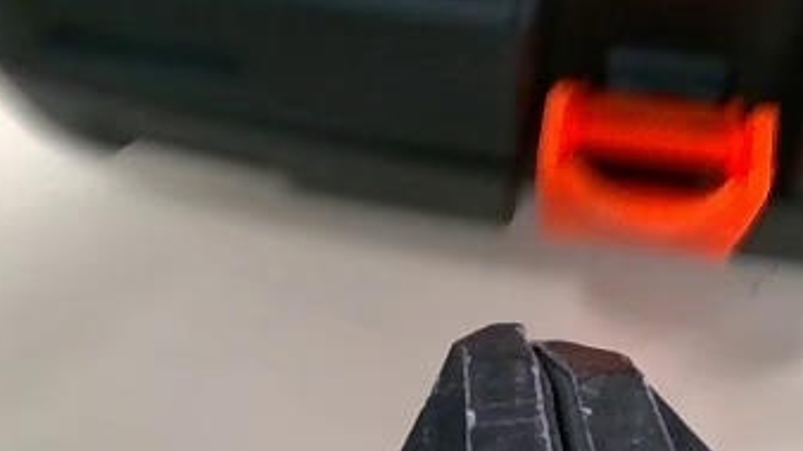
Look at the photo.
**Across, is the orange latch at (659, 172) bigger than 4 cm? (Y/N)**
N.

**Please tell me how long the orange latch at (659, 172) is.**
2.9 cm.

